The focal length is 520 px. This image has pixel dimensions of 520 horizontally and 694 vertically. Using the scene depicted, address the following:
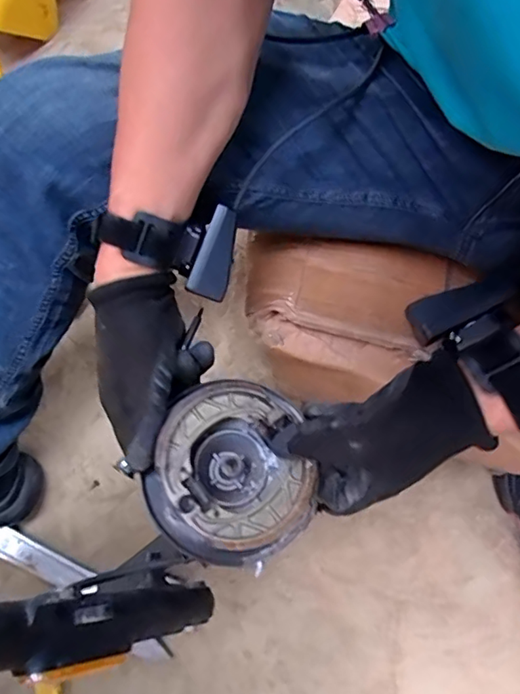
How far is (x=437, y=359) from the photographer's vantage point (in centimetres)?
34.9

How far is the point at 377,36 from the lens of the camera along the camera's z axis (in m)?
0.38

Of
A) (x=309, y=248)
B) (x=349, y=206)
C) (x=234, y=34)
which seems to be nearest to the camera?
(x=234, y=34)

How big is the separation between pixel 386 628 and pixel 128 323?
1.579ft

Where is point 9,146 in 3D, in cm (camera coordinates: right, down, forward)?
(-19.0, -15.2, 38.1)

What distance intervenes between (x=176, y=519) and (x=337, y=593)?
33.8 centimetres

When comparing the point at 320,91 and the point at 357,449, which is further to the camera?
the point at 320,91

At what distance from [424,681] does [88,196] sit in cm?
60.1

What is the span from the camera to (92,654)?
32.7 cm

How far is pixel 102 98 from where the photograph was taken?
14.60 inches

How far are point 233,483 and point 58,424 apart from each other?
14.98 inches

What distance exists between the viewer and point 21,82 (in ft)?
1.21

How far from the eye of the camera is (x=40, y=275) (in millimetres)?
451

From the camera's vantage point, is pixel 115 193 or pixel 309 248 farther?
pixel 309 248

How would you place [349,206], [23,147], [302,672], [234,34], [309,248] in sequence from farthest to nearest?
1. [302,672]
2. [309,248]
3. [349,206]
4. [23,147]
5. [234,34]

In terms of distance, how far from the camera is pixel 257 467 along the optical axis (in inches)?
15.75

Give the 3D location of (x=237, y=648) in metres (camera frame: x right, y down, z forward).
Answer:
(-0.026, 0.338, 0.617)

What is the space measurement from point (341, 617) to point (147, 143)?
55.1 centimetres

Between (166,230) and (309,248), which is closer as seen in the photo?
(166,230)

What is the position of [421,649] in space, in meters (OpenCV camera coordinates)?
(0.177, 0.328, 0.604)

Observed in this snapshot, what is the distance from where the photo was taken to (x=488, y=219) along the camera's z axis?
0.39m

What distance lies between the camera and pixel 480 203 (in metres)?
0.39

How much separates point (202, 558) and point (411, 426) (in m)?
0.17
